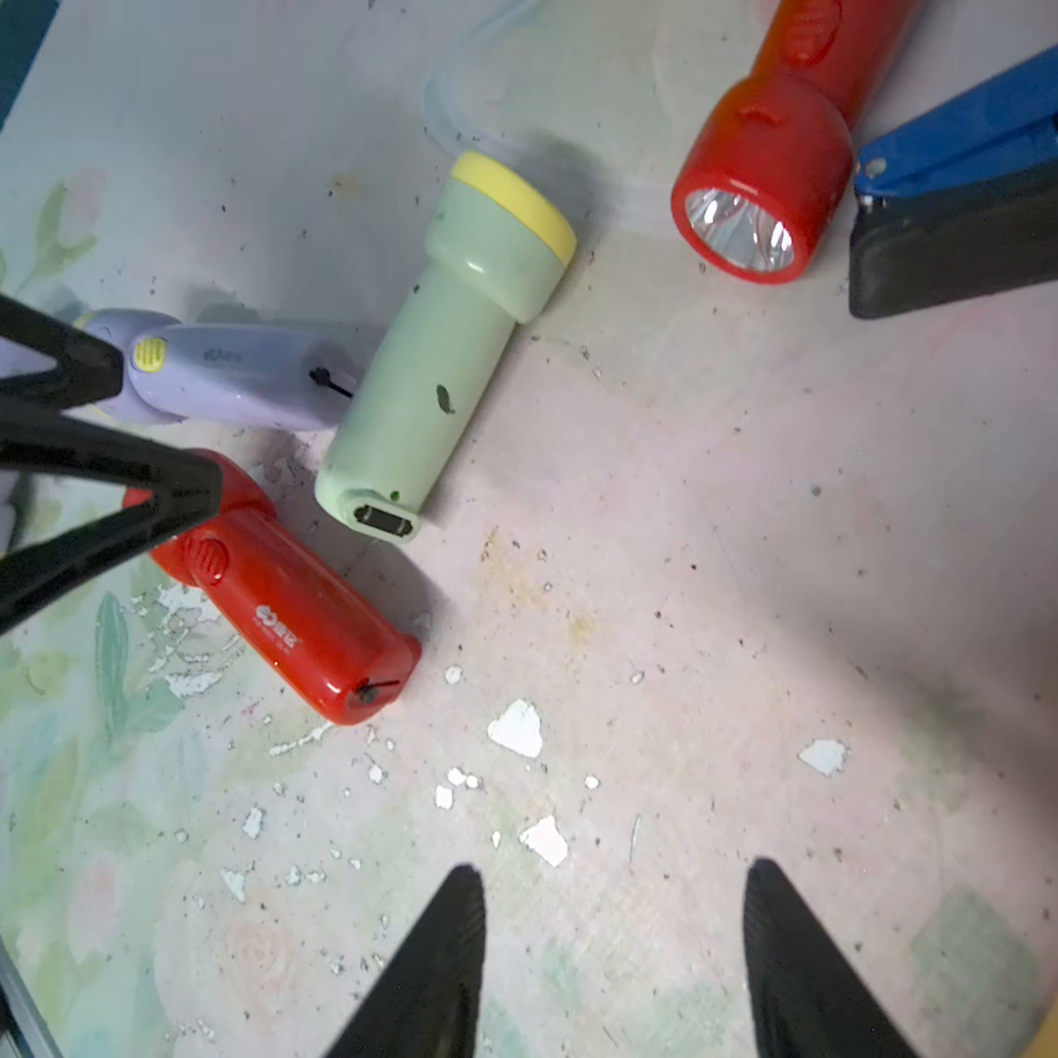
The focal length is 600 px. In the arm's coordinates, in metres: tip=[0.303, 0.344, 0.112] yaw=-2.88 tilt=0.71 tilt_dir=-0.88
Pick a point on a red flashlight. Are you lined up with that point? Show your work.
Red flashlight: pixel (770, 163)
Spot straight below the gripper: (707, 775)
Error right in the picture ≈ 0.028 m
Error up in the picture ≈ 0.153 m
Picture right, in the arm's axes = (cos(yaw), sin(yaw)) = (cos(-2.88), sin(-2.88)) = (-0.966, -0.259)
Picture up, in the arm's axes = (-sin(yaw), cos(yaw)) = (0.259, -0.966)
Move = error right * picture right + error up * picture up = 0.028 * (-0.966, -0.259) + 0.153 * (0.259, -0.966) = (0.013, -0.155) m
New position = tip + move = (0.303, 0.344) + (0.013, -0.155) = (0.316, 0.189) m
Distance to move = sqrt(0.013^2 + (-0.155)^2) = 0.156 m
Lined up (within 0.02 m)? 0.156 >= 0.02, so no
